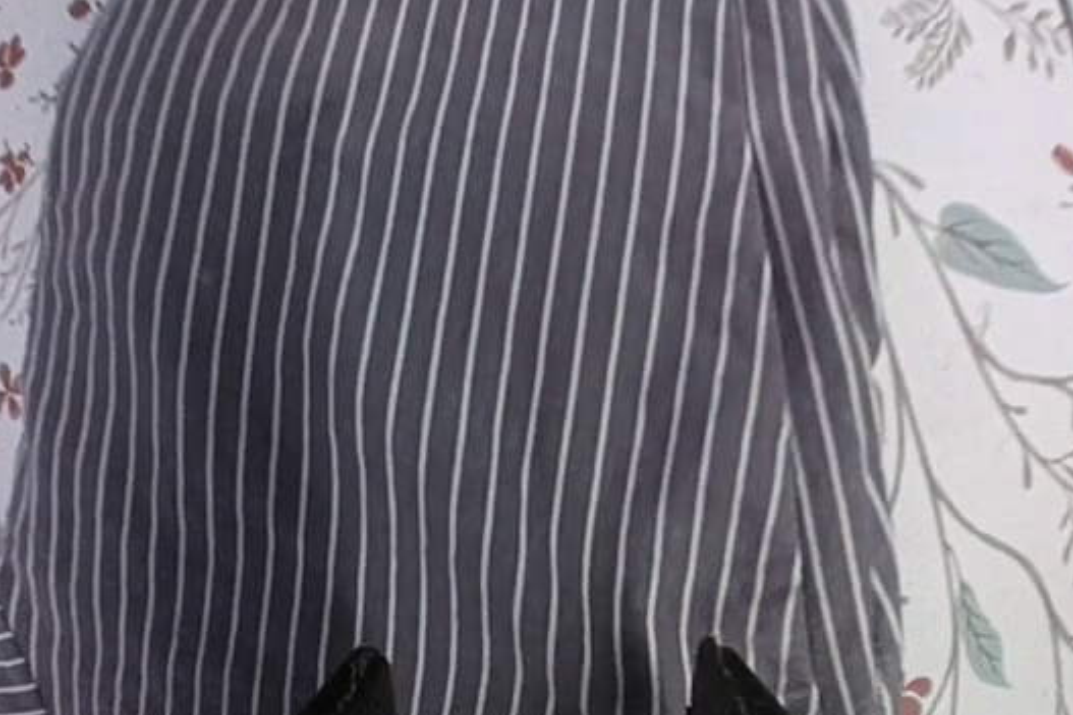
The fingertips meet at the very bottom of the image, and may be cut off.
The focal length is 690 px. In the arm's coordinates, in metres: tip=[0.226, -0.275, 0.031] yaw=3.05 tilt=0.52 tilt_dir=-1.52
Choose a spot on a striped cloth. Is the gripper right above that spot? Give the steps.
Striped cloth: at (453, 328)
Spot straight below the gripper: (554, 623)
Gap right in the image ≈ -0.018 m
Gap up in the image ≈ 0.055 m
Image right, in the arm's axes = (cos(yaw), sin(yaw)) = (cos(3.05), sin(3.05)) = (-0.996, 0.091)
Image up, in the arm's axes = (-sin(yaw), cos(yaw)) = (-0.091, -0.996)
Move = gap right · image right + gap up · image up = -0.018 · (-0.996, 0.091) + 0.055 · (-0.091, -0.996) = (0.013, -0.056) m
Goal = tip + move = (0.226, -0.275) + (0.013, -0.056) = (0.239, -0.331) m
Distance to move = √(0.013² + (-0.056)²) = 0.057 m
Lined up (within 0.02 m)? 0.057 ≥ 0.02, so no
